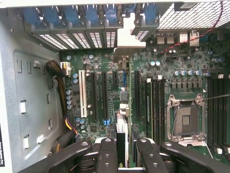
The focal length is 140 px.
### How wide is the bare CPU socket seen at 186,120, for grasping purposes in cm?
7.7 cm.

